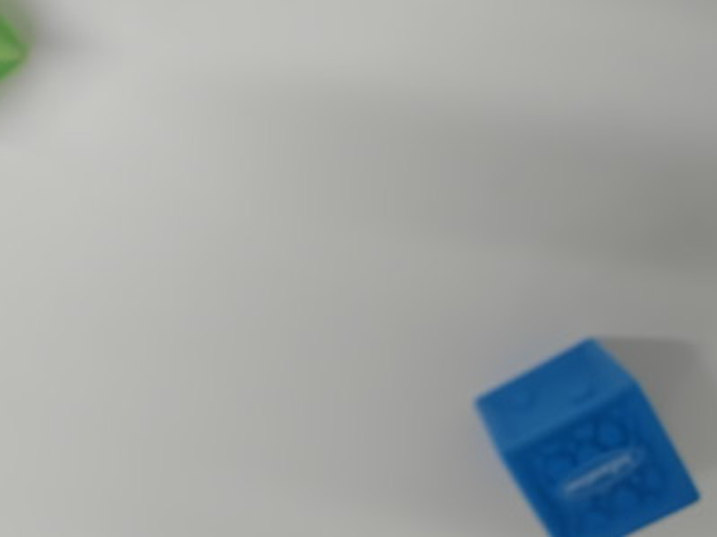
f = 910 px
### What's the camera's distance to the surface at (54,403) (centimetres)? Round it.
It's about 36 centimetres away.

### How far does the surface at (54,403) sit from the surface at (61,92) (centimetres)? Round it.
It comes to 12 centimetres.

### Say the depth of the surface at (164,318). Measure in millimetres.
358 millimetres.

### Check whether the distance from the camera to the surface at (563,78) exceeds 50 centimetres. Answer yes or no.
no

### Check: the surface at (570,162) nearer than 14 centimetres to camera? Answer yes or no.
no

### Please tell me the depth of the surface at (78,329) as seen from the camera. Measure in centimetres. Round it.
About 36 centimetres from the camera.

